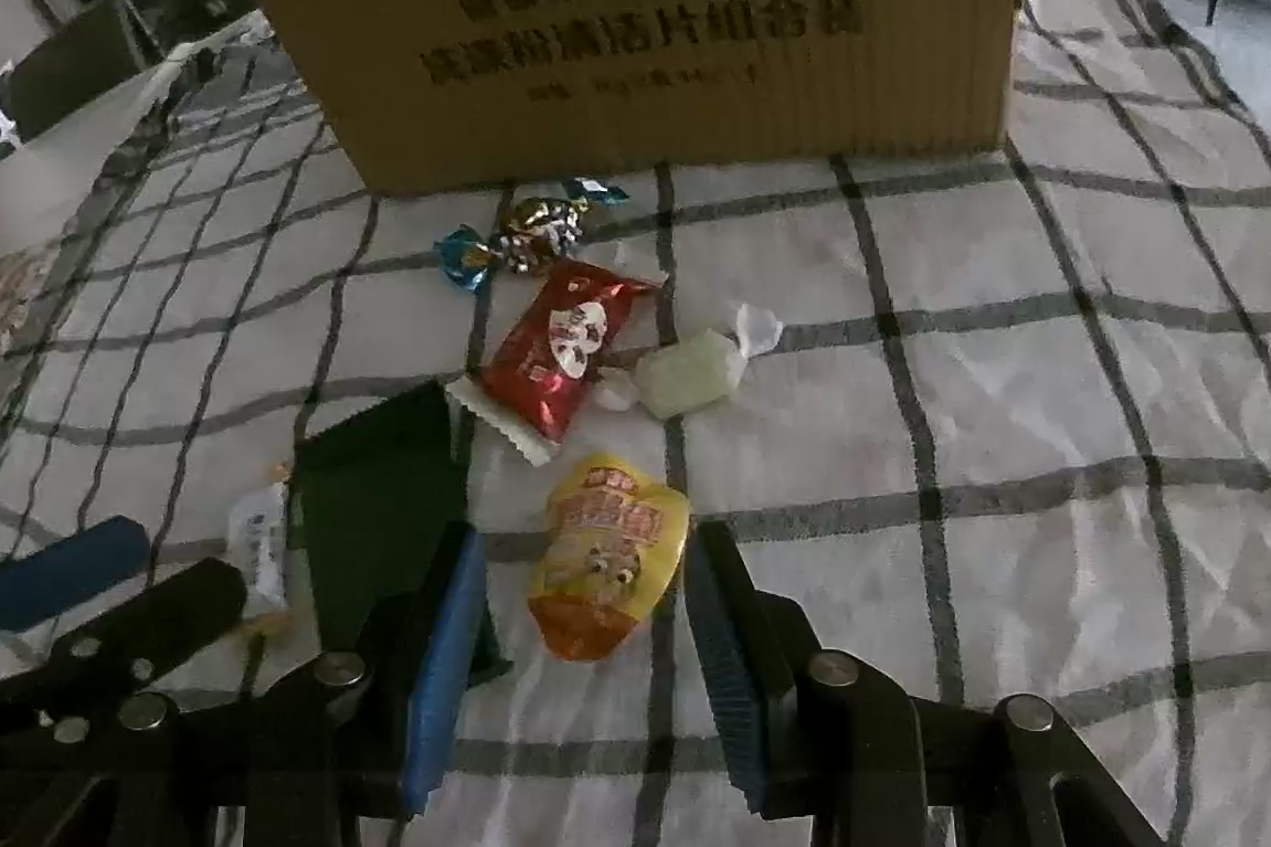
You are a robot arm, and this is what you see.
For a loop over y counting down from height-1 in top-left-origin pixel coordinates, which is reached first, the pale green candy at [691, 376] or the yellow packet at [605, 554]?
The yellow packet.

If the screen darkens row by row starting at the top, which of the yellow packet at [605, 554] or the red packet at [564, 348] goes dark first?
The red packet.

